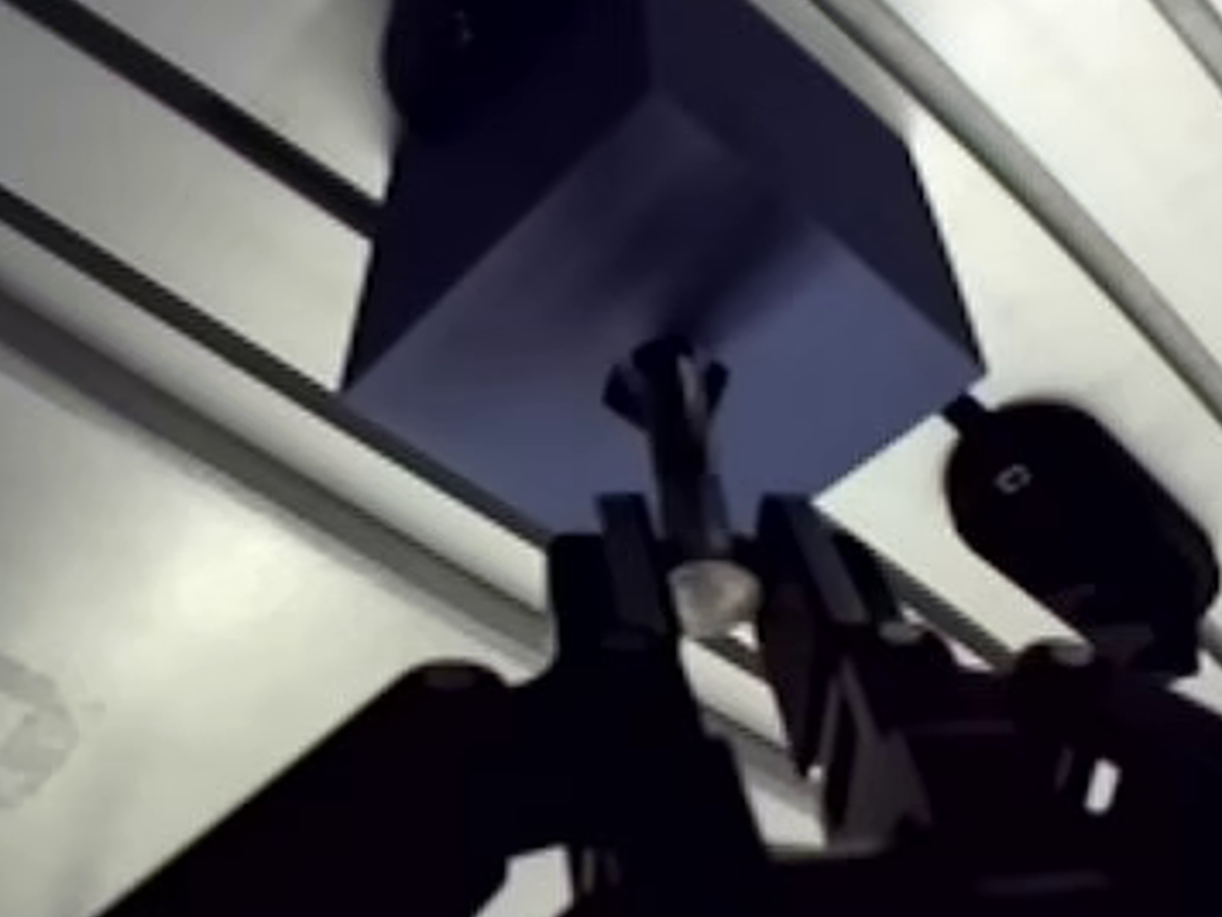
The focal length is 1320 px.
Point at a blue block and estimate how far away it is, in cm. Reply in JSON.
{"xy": [643, 173], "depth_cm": 17.9}
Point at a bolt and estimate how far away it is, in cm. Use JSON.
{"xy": [671, 420], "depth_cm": 18.7}
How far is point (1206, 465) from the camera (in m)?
0.299
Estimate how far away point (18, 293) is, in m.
0.295
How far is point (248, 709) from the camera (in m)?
0.378
